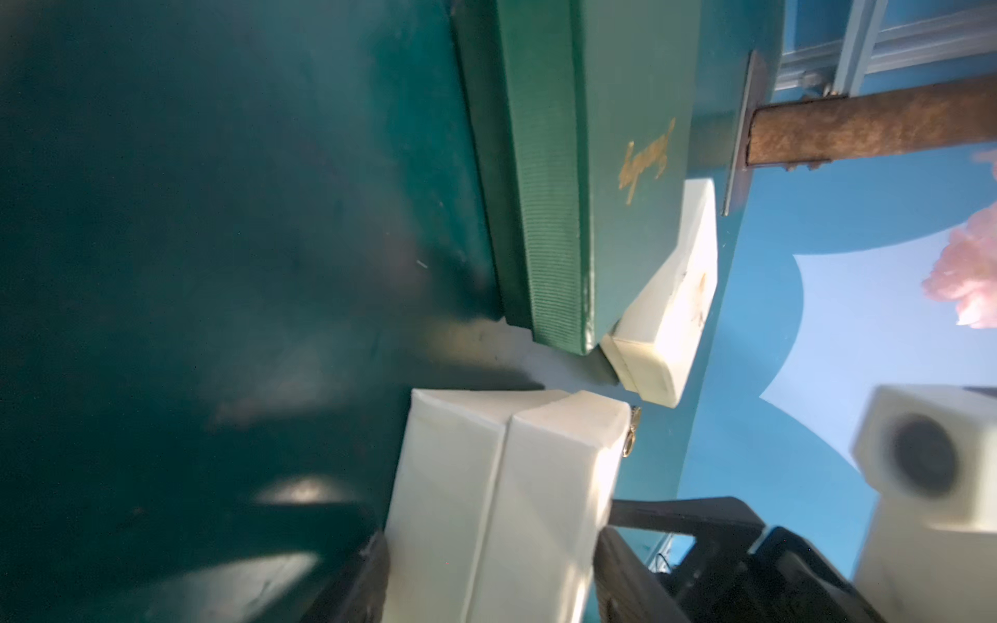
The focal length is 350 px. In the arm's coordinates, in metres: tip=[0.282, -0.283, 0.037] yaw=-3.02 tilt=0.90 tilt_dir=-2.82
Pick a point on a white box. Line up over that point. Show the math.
White box: pixel (481, 511)
Going straight down, the gripper lands at: (493, 529)
Gap right in the image ≈ -0.010 m
Gap up in the image ≈ 0.015 m
Image right, in the arm's axes = (cos(yaw), sin(yaw)) = (cos(-3.02), sin(-3.02)) = (-0.993, -0.121)
Image up, in the arm's axes = (-sin(yaw), cos(yaw)) = (0.121, -0.993)
Move = gap right × image right + gap up × image up = -0.010 × (-0.993, -0.121) + 0.015 × (0.121, -0.993) = (0.012, -0.014) m
New position = tip + move = (0.282, -0.283) + (0.012, -0.014) = (0.294, -0.297) m
Length of the move = √(0.012² + (-0.014)²) = 0.018 m
Lined up before the move (within 0.02 m)? 0.018 < 0.02, so yes
